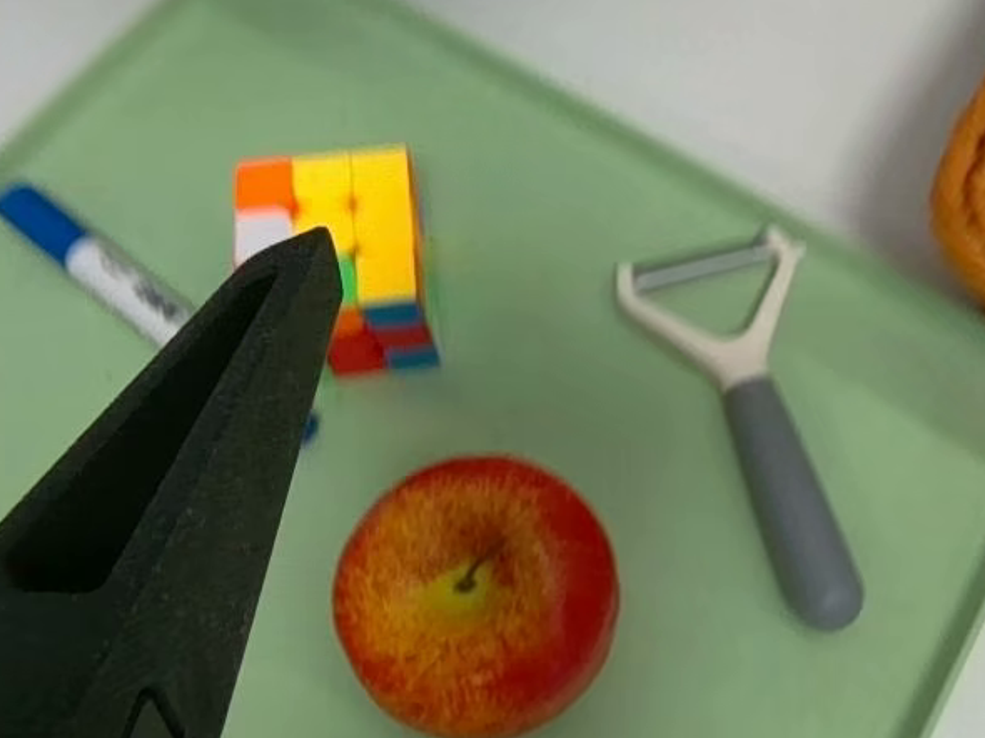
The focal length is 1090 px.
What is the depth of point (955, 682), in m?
0.337
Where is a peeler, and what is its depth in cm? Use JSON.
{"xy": [805, 541], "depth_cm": 34.4}
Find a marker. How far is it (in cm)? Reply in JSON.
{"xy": [122, 288], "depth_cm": 36.9}
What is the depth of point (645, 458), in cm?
37.2
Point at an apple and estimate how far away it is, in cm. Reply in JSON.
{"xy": [479, 563], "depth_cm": 28.7}
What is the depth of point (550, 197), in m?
0.414
